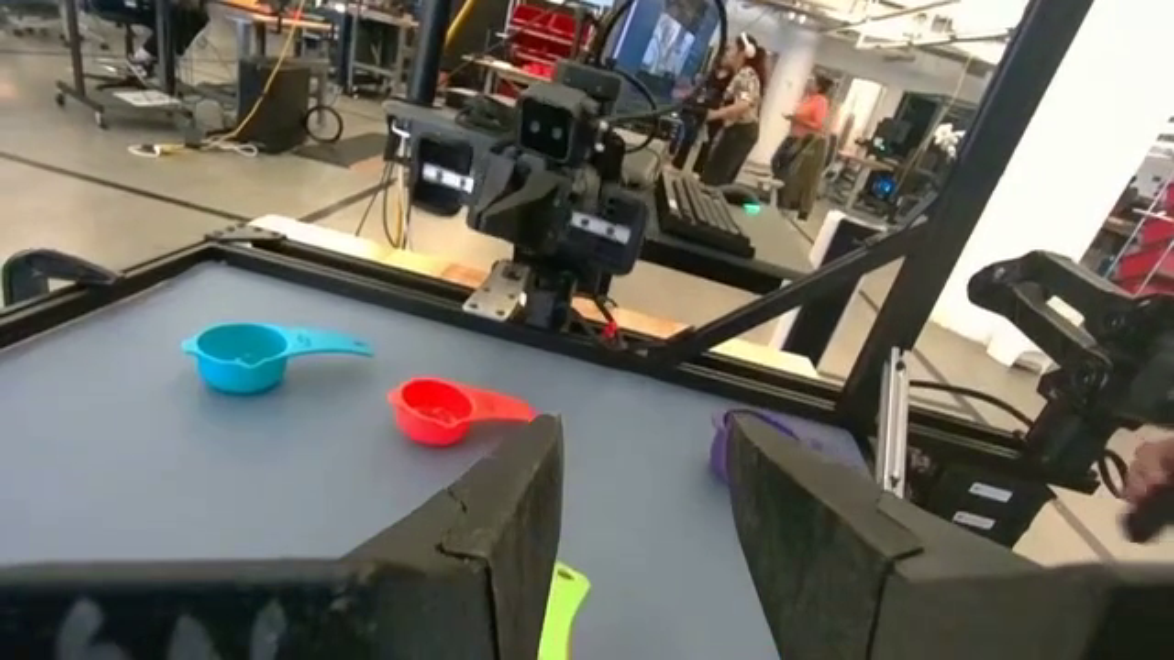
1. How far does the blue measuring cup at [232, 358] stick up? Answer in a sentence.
Its top is 3.0 centimeters up.
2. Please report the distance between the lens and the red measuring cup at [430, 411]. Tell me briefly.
Somewhere near 46.0 centimeters.
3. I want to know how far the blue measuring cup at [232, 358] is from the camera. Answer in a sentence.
The blue measuring cup at [232, 358] sits about 45.8 centimeters away.
